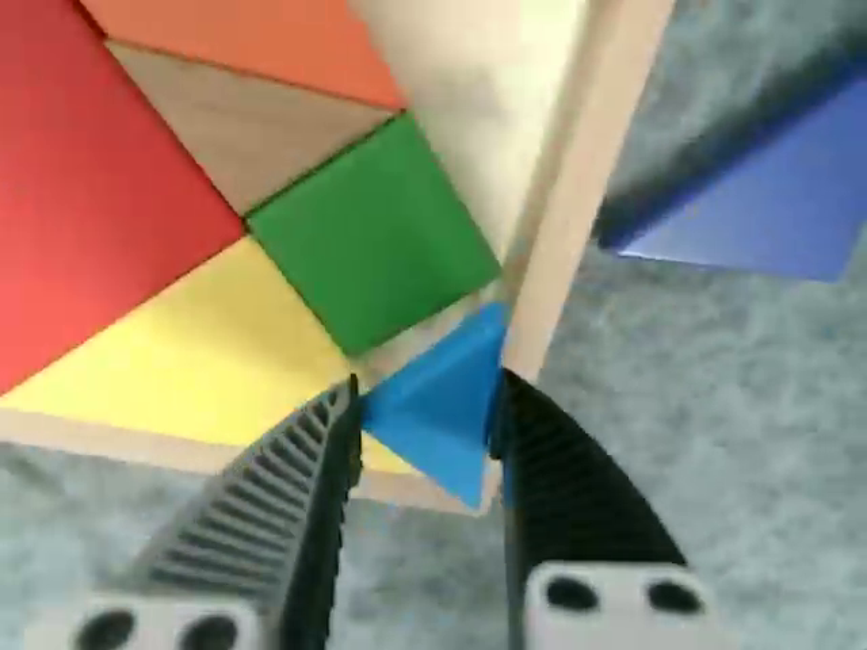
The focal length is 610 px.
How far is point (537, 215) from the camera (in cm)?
11.3
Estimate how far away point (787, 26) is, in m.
0.101
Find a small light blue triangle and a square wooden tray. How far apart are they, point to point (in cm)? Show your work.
Small light blue triangle: pixel (442, 406), depth ≈ 12.0 cm
Square wooden tray: pixel (562, 203), depth ≈ 10.9 cm
Difference in the image plane ≈ 4.3 cm
Depth difference = 12.0 − 10.9 = 1.1 cm
Total distance = √(difference in the image plane² + depth difference²) = √(4.3² + 1.1²) = 4.4 cm
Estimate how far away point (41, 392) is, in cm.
12.9
